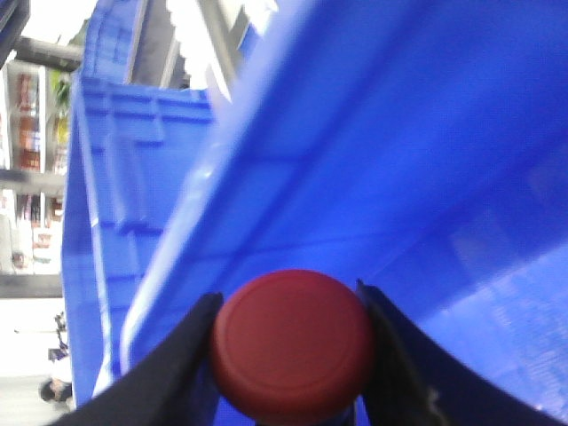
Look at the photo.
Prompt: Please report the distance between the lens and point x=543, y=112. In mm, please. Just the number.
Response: 185

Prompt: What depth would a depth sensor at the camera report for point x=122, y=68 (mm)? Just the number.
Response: 1347

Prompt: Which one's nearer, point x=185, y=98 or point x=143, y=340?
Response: point x=143, y=340

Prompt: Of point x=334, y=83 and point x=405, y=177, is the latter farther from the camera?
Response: yep

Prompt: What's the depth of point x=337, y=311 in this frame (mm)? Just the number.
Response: 102

